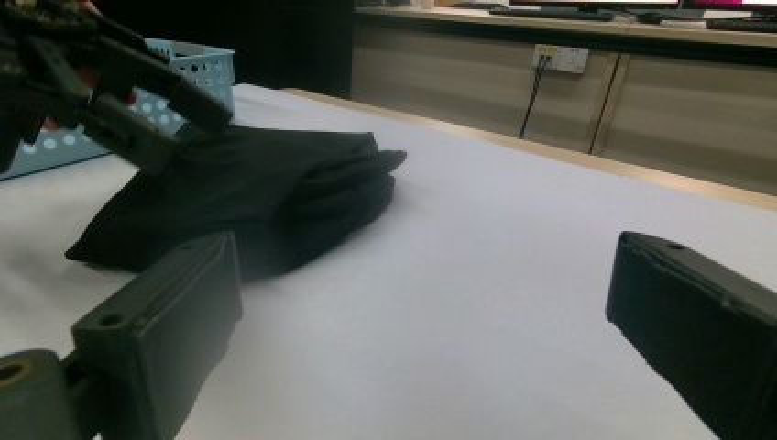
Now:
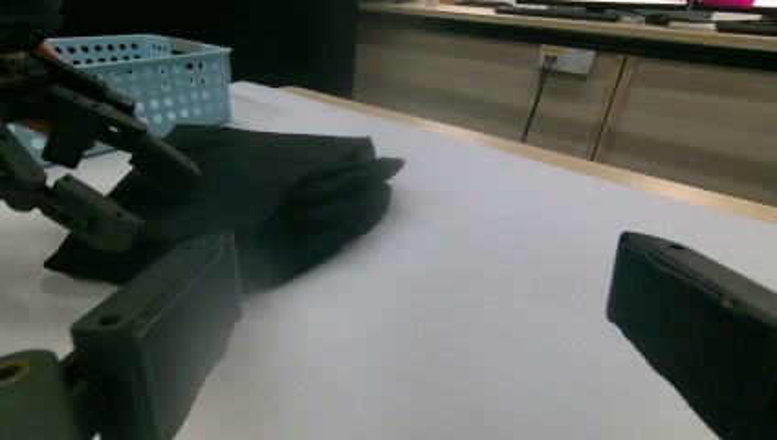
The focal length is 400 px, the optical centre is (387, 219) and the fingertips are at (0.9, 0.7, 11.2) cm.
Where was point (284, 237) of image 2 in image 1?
[294, 224]
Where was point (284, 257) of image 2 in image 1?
[295, 243]
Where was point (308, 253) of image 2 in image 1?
[317, 241]
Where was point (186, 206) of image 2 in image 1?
[198, 196]
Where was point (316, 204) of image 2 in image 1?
[324, 193]
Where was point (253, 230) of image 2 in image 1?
[265, 216]
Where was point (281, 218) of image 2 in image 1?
[291, 206]
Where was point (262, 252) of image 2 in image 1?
[274, 237]
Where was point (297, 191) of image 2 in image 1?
[306, 181]
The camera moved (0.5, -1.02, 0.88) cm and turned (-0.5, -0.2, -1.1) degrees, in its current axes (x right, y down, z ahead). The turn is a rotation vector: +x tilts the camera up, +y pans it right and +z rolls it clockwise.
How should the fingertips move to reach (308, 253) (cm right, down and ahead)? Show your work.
Match in image 1: (317, 241)
Lens distortion: small
Without the rotation = (317, 241) rotated by (0.5, 0.2, 1.1) degrees = (318, 236)
Parallax in y = 236 - 253 = -17 px
Pixels from centre = 236 - 219 = 17 px
Depth = (focal length * move down - pixels from centre * move ahead) / parallax = (400 * (-1.02) - 17 * 0.88) / (-17) = (-408 - 14.96) / (-17) = -422.96 / (-17) = 24.9 cm
Right of the camera = (x - centre x) * depth / focal length = (308 - 387) * 24.9 / 400 = -4.9 cm
Down from the camera = (y - centre y) * depth / focal length = (253 - 219) * 24.9 / 400 = 2.1 cm
From the fingertips = (right, down, depth) - fingertips = (-4.9, 2.1, 24.9) - (0.9, 0.7, 11.2) = (-5.8, 1.4, 13.7) cm
Would the fingertips close on that exact spot? no
